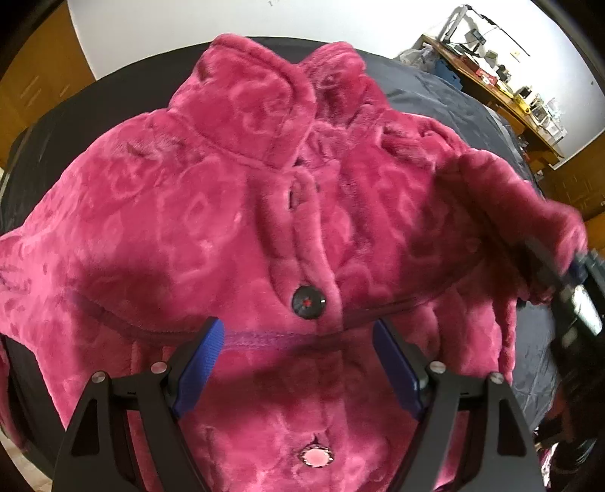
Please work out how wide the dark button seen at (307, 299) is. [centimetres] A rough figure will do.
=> About 2 centimetres.
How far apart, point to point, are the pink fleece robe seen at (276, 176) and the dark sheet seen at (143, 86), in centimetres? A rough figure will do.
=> About 29 centimetres.
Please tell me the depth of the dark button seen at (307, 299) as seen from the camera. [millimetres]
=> About 130 millimetres.
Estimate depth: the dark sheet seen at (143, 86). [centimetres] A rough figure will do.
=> About 21 centimetres.
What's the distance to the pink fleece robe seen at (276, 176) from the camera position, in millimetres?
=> About 150 millimetres.
